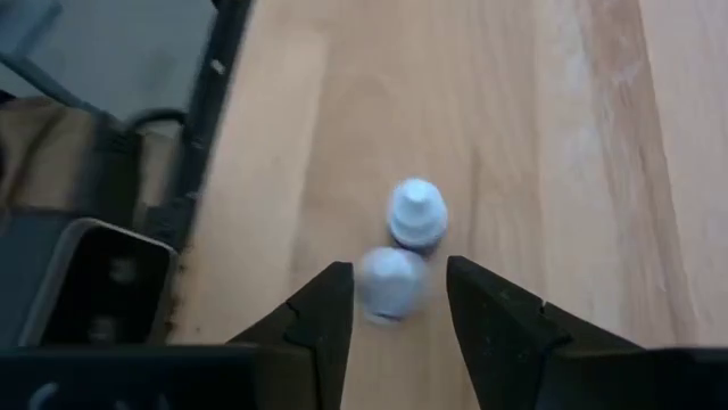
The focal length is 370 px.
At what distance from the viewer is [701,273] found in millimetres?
125

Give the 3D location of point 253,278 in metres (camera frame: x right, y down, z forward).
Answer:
(-0.044, 0.028, 0.143)

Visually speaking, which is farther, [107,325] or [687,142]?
[687,142]

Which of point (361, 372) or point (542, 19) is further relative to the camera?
point (542, 19)

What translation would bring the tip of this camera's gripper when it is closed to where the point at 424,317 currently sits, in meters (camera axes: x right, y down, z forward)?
(0.010, 0.021, 0.022)

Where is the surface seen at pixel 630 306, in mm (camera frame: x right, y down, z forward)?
(90, 34, 124)

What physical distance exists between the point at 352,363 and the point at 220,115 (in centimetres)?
12.4

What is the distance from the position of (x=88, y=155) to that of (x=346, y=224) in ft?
0.300

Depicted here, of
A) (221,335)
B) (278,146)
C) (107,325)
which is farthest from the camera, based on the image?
(278,146)

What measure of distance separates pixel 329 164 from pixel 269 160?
0.088ft

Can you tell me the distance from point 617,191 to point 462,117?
0.214ft

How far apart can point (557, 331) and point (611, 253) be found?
8.7cm

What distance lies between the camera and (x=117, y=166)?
0.422 ft

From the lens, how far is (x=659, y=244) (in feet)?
0.426

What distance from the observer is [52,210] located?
0.103 m

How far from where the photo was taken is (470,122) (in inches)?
6.09

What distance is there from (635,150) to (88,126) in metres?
0.205

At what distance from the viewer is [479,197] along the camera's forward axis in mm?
143

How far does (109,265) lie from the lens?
4.37 inches

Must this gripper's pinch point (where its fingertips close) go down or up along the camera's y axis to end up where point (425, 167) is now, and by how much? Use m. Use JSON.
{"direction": "up", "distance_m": 0.034}

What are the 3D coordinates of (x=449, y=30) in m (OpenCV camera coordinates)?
(0.039, -0.083, 0.172)

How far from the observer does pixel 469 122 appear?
0.155m

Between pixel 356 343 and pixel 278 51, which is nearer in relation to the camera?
pixel 356 343

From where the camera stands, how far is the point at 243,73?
177 mm

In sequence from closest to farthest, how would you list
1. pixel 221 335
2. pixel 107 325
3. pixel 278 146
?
pixel 107 325, pixel 221 335, pixel 278 146

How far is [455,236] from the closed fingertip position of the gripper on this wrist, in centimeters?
3.9

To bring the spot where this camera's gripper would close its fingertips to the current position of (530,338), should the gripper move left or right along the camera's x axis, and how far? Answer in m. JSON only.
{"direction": "right", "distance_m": 0.018}
